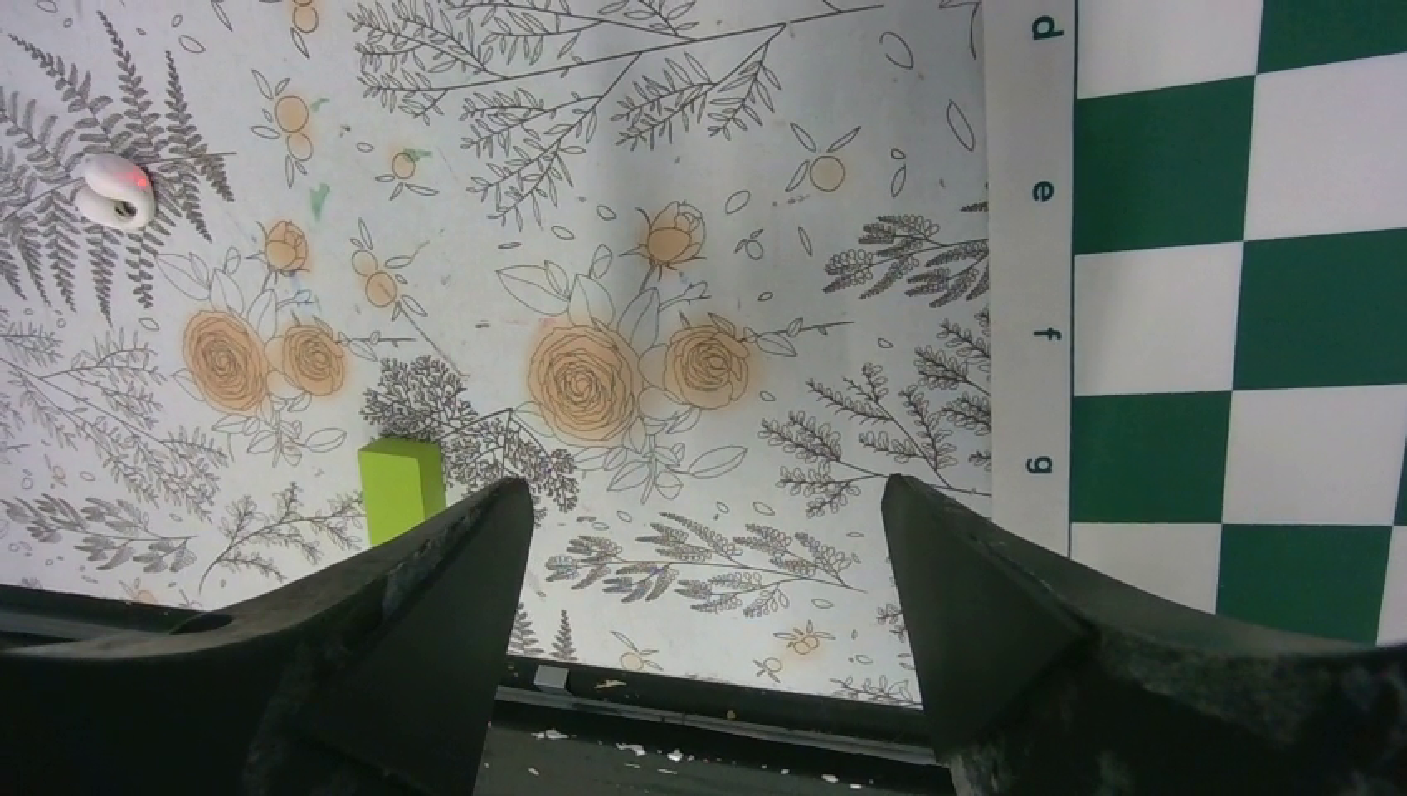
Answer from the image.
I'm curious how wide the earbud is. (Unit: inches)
1.0

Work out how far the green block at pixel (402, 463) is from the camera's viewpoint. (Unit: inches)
9.6

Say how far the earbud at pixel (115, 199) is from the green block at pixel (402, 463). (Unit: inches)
5.5

